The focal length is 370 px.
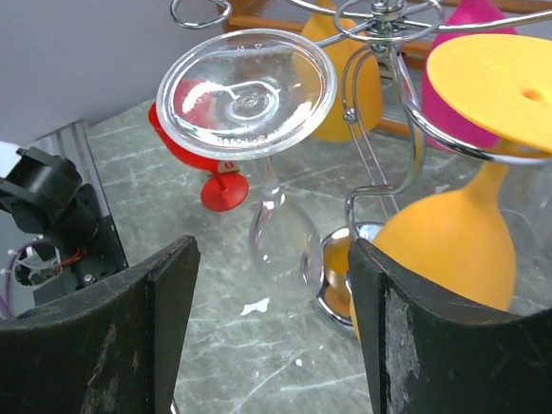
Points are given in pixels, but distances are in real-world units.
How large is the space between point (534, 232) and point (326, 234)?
253mm

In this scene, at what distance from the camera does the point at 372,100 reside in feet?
1.107

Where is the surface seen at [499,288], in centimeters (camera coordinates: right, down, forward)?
(10.6, 3.9, 17.4)

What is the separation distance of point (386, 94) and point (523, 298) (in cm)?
38.4

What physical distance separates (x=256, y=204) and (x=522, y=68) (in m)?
0.433

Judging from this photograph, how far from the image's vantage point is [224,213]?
544 millimetres

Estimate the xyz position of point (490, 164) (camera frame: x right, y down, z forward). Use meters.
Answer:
(0.085, -0.017, 0.144)

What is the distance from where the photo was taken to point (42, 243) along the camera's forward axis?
0.550 metres

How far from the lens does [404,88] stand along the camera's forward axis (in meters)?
0.198

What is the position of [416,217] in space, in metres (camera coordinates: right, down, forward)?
(0.067, 0.005, 0.175)

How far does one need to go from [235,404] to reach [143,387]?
1.105 feet

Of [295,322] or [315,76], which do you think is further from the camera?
[295,322]

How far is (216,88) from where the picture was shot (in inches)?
5.98

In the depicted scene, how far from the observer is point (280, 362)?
1.337 feet

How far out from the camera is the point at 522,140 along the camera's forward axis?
9.9 centimetres

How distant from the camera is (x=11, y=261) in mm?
548

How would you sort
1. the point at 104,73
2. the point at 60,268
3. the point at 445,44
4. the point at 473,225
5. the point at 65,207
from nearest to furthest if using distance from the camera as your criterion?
the point at 445,44 → the point at 473,225 → the point at 65,207 → the point at 60,268 → the point at 104,73

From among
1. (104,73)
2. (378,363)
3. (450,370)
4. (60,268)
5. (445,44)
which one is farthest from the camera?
(104,73)

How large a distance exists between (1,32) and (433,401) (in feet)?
2.487

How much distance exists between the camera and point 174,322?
0.392 feet

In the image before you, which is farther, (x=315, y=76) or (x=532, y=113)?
(x=315, y=76)

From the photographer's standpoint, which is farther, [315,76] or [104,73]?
[104,73]

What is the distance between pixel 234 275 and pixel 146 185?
23.3 centimetres
